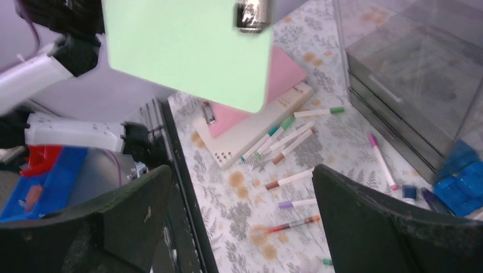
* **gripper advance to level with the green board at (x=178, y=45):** 16 cm
